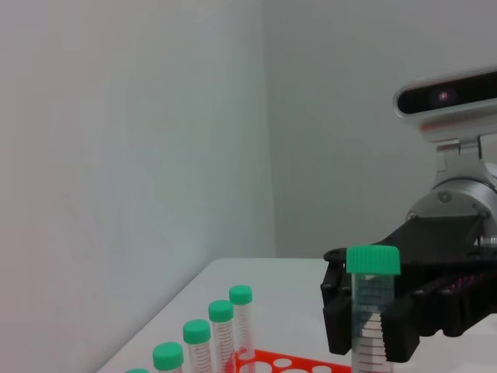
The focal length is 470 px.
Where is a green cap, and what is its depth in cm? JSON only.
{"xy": [241, 293], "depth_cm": 39.1}
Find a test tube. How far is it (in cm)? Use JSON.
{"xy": [196, 330], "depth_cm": 33.7}
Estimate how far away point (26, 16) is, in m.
0.430
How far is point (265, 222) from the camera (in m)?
1.020
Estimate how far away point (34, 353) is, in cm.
43.2
